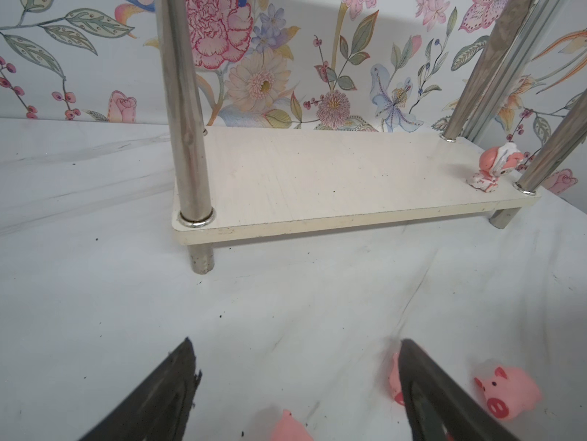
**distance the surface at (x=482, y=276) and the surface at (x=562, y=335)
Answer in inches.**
3.4 inches

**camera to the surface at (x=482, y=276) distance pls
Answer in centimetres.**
31.6 centimetres

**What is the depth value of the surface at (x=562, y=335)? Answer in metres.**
0.270 metres

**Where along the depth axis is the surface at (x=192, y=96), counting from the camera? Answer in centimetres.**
15.9 centimetres

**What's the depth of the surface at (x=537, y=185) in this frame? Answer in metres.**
0.347 metres

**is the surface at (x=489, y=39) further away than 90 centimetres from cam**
no

